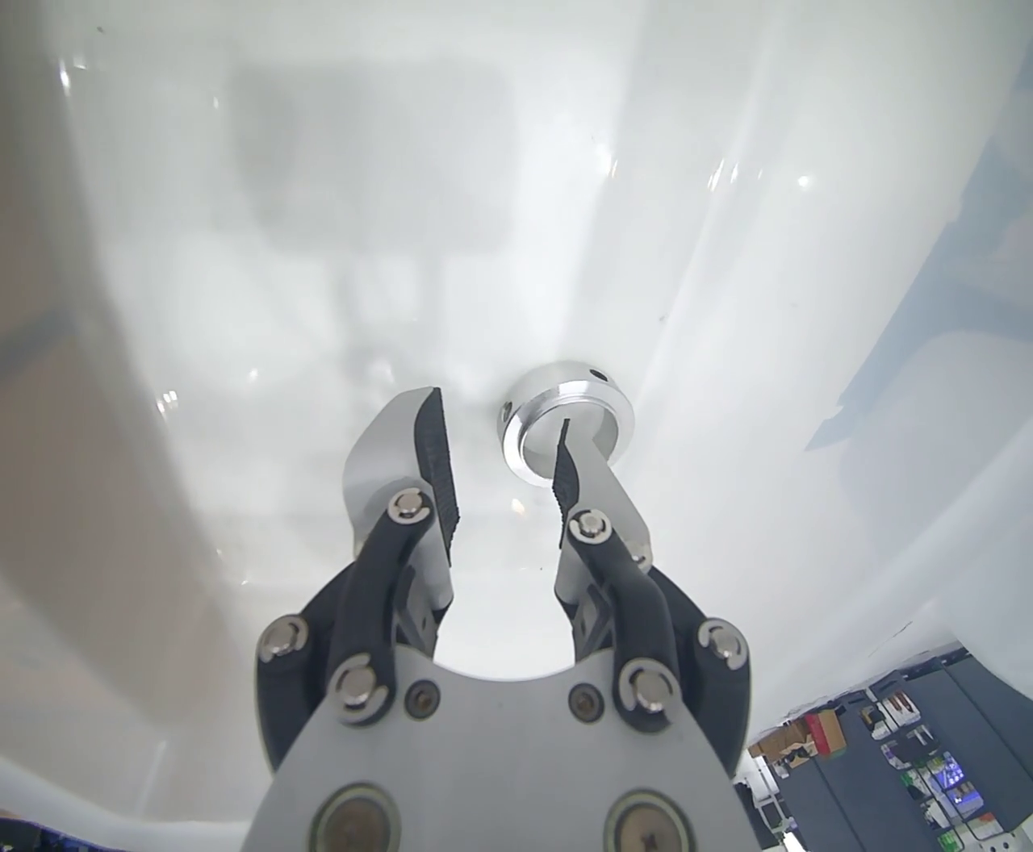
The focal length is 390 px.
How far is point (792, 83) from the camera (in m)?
0.10
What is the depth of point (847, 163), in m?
0.11
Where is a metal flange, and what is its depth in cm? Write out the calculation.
Position in the image: (558, 391)
Edge pixels: (500, 442), (625, 396)
Span in pixels = sqrt((625 - 500)^2 + (442 - 396)^2) = 133 px
Physical span: about 4.7 cm
Distance = focal length * physical span / span in pixels = 390 * 4.7 / 133 = 13.8 cm
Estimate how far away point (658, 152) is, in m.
0.10
